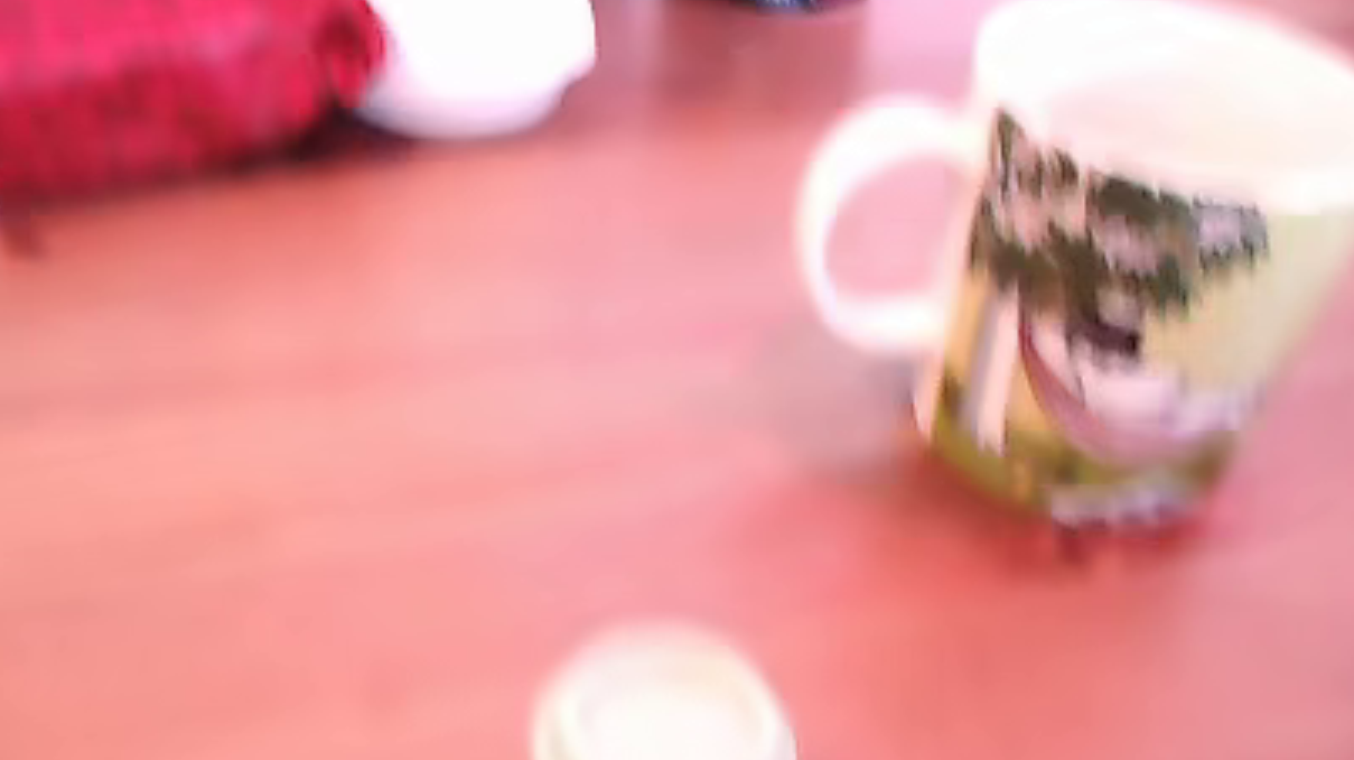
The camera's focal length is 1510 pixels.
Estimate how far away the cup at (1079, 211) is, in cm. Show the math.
Actual span ≈ 10.5 cm
Edge pixels: (936, 449), (1205, 3)
Apparent span = sqrt((1205 - 936)^2 + (449 - 3)^2) = 521 px
Distance = focal length * actual span / apparent span = 1510 * 10.5 / 521 = 30.4 cm
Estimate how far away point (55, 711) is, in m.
0.251
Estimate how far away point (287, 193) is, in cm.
37.7
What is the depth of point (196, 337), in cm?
33.0
